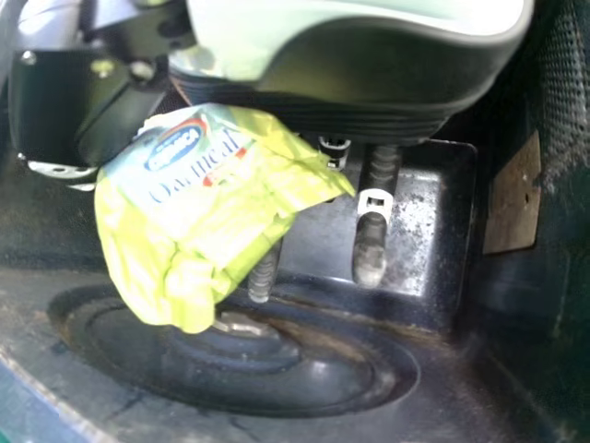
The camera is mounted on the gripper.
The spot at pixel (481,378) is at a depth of 18.1 cm.
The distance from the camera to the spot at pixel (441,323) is 32.8 cm.
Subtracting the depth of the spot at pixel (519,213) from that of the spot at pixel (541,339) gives -5.8 cm.
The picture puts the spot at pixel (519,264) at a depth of 17.0 cm.
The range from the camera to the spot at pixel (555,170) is 13.1 cm.
